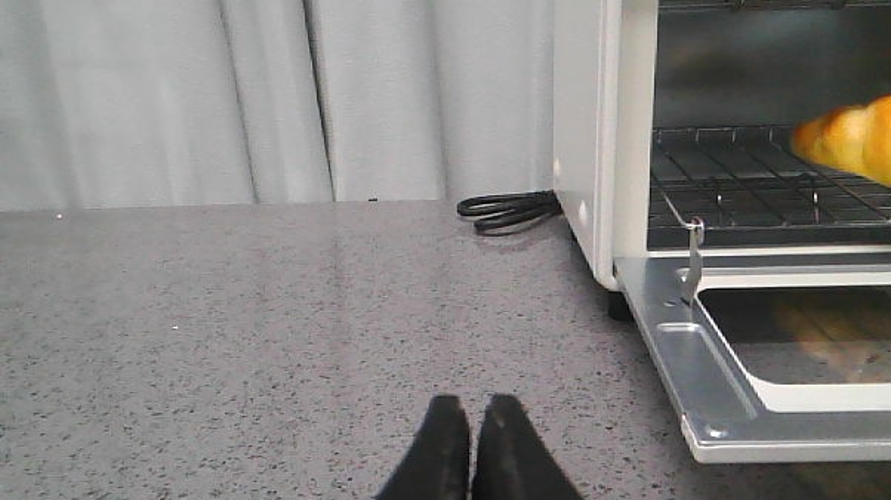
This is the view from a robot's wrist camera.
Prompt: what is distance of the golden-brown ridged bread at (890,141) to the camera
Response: 358 mm

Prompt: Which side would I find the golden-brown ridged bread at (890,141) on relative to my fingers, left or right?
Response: right

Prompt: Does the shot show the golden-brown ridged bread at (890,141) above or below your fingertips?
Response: above

